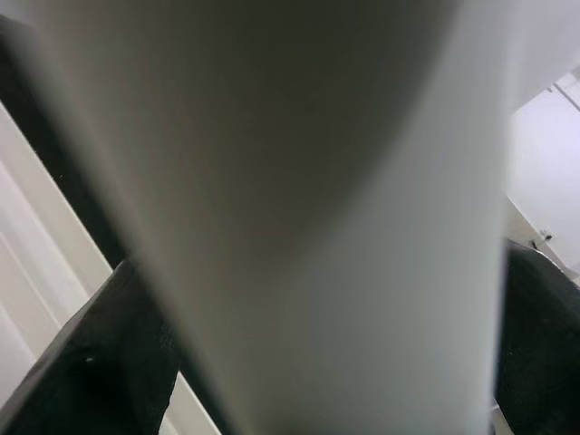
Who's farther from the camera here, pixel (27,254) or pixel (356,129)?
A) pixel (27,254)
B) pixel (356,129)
A
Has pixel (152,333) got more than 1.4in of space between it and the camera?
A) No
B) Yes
B
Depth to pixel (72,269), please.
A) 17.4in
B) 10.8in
B
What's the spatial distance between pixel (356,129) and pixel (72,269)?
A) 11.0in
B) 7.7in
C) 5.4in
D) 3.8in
A
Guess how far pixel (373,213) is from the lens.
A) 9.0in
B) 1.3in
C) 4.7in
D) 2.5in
D
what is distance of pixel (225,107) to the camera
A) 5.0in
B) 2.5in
B
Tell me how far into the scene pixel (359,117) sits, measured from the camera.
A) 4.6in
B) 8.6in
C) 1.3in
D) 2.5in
D
